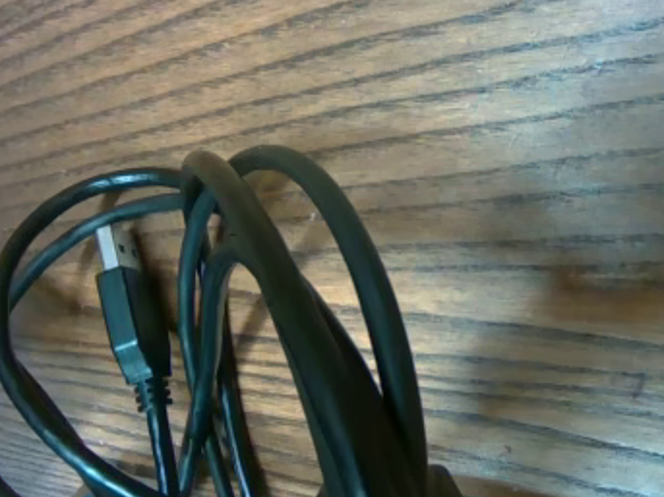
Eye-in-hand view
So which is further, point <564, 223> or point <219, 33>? point <219, 33>
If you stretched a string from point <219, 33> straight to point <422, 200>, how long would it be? 6.5 cm
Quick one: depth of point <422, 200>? 13.4 cm
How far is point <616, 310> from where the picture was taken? 11.6 cm
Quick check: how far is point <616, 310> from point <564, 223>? 2.0 cm
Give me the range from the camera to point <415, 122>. 13.2 cm
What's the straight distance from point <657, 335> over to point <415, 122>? 6.5 cm
